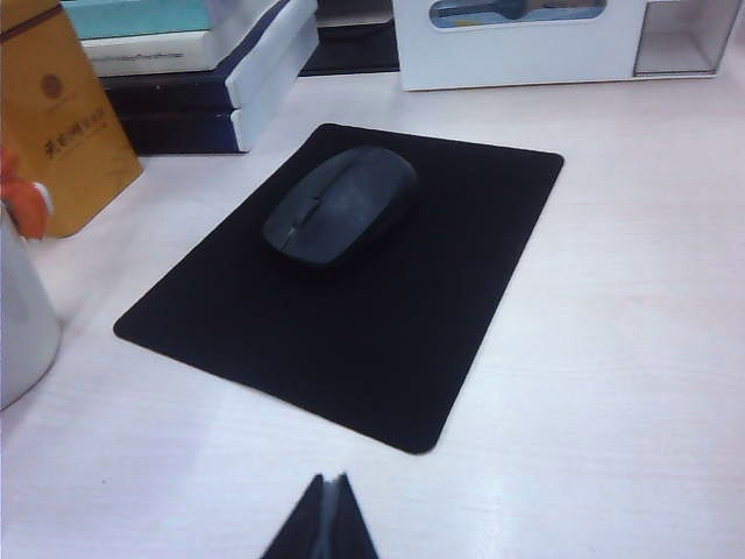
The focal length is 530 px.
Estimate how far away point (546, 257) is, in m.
0.277
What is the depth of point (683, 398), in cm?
21.2
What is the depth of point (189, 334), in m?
0.267
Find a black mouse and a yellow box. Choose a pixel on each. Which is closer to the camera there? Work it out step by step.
Black mouse: pixel (340, 204), depth: about 28.3 cm
Yellow box: pixel (58, 115), depth: about 32.0 cm
Comparison: 28.3 < 32.0
Answer: black mouse
